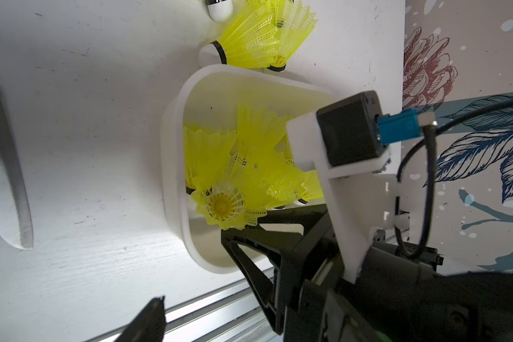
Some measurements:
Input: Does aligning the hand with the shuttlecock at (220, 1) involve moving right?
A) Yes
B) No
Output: B
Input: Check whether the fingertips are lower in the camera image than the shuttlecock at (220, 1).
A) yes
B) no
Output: A
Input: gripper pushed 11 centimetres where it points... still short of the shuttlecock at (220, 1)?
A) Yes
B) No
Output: A
